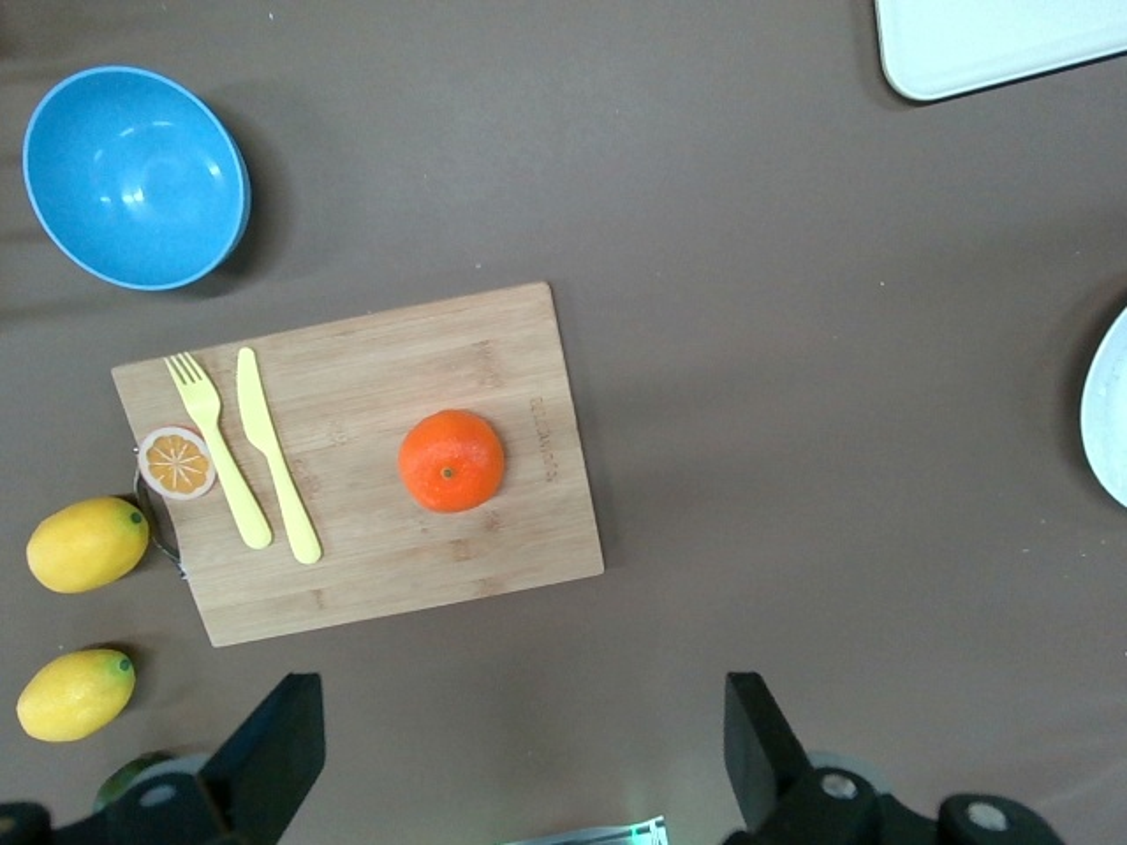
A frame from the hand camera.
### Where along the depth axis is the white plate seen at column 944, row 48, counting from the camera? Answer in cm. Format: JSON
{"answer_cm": 48.1}

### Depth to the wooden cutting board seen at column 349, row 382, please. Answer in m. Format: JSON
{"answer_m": 0.509}

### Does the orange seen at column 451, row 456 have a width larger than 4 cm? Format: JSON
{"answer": true}

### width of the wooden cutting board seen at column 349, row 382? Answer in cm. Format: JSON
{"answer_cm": 32.2}

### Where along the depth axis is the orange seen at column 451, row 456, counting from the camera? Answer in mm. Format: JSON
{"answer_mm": 471}

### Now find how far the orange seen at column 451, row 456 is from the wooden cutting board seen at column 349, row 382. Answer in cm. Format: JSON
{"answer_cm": 10.6}

